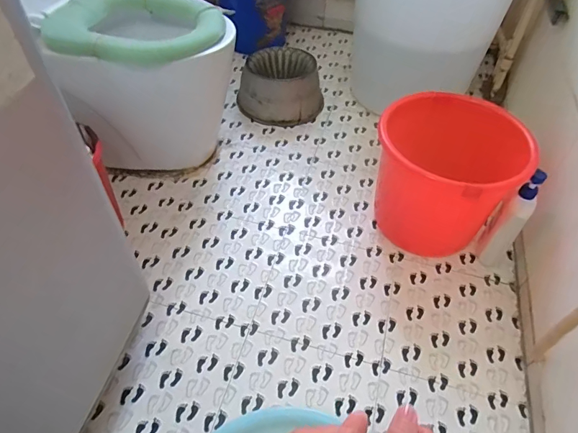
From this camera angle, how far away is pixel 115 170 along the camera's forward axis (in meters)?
1.256

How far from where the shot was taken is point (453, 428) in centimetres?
81.6

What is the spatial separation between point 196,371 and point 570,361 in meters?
0.722

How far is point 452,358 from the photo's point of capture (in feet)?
2.958

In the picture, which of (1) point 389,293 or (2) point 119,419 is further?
(1) point 389,293

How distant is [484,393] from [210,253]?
712mm

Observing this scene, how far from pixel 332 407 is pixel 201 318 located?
35.1 centimetres

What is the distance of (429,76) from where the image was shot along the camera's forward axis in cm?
143.5

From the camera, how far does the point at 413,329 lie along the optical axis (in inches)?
37.39

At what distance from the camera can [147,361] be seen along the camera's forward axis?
0.884 m

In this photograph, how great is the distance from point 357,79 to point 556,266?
93.4 centimetres

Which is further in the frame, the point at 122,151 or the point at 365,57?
the point at 365,57

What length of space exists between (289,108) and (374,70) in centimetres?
35.3

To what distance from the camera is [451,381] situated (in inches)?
34.22

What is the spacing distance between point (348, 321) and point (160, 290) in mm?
459

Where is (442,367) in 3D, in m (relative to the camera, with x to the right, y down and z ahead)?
(0.334, 0.330, 0.889)

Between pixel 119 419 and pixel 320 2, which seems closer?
pixel 119 419

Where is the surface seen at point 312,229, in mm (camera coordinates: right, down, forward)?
(66, 35, 1137)

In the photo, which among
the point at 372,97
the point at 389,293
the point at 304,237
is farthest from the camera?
the point at 372,97

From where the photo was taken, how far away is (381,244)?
1101mm

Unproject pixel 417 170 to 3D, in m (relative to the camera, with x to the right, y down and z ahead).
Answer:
(0.319, -0.115, 1.010)

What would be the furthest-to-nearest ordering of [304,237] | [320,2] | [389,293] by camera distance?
1. [320,2]
2. [304,237]
3. [389,293]

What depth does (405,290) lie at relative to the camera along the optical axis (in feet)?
3.331
